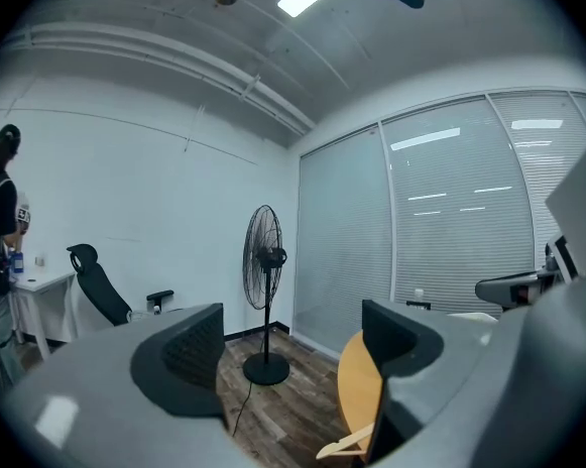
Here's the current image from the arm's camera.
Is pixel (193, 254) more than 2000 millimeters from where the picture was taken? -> no
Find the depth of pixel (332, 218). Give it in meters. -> 1.448 meters
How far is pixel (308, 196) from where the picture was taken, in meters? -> 1.700 meters
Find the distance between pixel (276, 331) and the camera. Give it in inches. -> 66.7 inches
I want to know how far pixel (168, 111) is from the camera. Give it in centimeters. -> 98.6 centimeters
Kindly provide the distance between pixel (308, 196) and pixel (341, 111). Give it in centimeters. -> 109.1 centimeters
